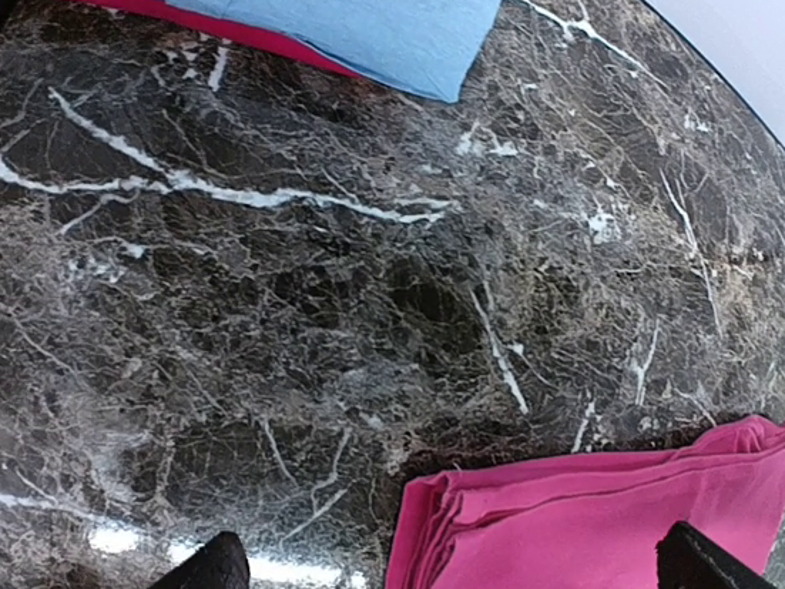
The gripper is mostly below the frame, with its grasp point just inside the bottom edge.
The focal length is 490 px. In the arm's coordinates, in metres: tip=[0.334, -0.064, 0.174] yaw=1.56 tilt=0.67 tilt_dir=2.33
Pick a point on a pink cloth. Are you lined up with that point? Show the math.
Pink cloth: at (533, 551)
Where the gripper would land if lowered vertically: (293, 421)
Offset right in the image ≈ 0.131 m
Offset up in the image ≈ -0.092 m
Image right, in the arm's axes = (cos(yaw), sin(yaw)) = (cos(1.56), sin(1.56)) = (0.011, 1.000)
Image up, in the arm's axes = (-sin(yaw), cos(yaw)) = (-1.000, 0.011)
Move = offset right × image right + offset up × image up = 0.131 × (0.011, 1.000) + (-0.092) × (-1.000, 0.011) = (0.093, 0.130) m
New position = tip + move = (0.334, -0.064) + (0.093, 0.130) = (0.427, 0.066) m
Length of the move = √(0.093² + 0.130²) = 0.160 m
Lined up (within 0.02 m)? 0.160 ≥ 0.02, so no
